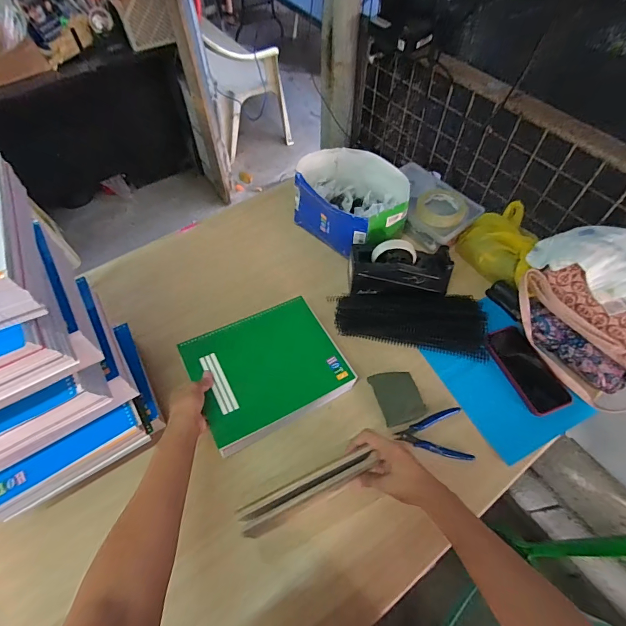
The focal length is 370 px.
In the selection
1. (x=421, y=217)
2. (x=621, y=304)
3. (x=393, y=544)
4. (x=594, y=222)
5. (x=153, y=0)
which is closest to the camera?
(x=393, y=544)

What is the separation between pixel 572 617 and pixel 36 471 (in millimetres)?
646

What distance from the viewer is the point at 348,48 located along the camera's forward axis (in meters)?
0.89

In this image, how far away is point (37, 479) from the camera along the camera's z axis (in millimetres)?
500

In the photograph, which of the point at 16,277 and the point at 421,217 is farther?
the point at 421,217

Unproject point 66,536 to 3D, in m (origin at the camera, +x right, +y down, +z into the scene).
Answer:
(-0.377, 0.342, 0.559)

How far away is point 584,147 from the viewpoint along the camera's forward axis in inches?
24.71

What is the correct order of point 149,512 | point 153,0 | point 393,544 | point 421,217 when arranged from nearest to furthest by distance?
point 149,512
point 393,544
point 421,217
point 153,0

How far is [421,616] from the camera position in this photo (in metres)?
1.20

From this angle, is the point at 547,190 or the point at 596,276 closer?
the point at 596,276

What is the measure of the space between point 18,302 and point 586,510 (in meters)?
1.36

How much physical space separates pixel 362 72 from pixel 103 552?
114.6cm

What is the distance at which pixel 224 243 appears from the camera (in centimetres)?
86.6

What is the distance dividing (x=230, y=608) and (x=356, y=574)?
181 mm

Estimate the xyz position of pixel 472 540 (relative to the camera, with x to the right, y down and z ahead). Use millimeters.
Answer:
(182, 260, 417)

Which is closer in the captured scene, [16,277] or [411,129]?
[16,277]

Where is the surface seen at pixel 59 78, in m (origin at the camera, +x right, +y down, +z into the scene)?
(-1.244, -1.151, 1.793)

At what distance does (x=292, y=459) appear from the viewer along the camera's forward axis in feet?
1.97

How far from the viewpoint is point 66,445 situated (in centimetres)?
51.7

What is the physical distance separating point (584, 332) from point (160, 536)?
2.490 feet

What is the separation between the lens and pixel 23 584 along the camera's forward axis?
525mm

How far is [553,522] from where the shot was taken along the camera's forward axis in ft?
4.03

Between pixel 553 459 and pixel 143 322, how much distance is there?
3.721 ft
